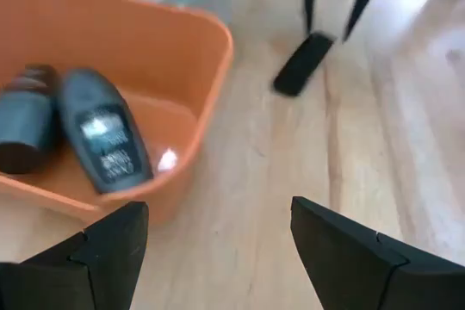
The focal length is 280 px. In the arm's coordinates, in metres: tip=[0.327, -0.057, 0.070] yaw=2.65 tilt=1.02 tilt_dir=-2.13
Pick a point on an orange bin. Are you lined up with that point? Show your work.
Orange bin: pixel (157, 46)
Going straight down, the gripper lands at: (196, 266)
Gap right in the image ≈ -0.034 m
Gap up in the image ≈ 0.136 m
Image right, in the arm's axes = (cos(yaw), sin(yaw)) = (cos(2.65), sin(2.65)) = (-0.882, 0.472)
Image up, in the arm's axes = (-sin(yaw), cos(yaw)) = (-0.472, -0.882)
Move = gap right × image right + gap up × image up = -0.034 × (-0.882, 0.472) + 0.136 × (-0.472, -0.882) = (-0.034, -0.136) m
Target = tip + move = (0.327, -0.057) + (-0.034, -0.136) = (0.293, -0.193) m
Length of the move = √((-0.034)² + (-0.136)²) = 0.140 m
Lined up (within 0.02 m)? 0.140 ≥ 0.02, so no
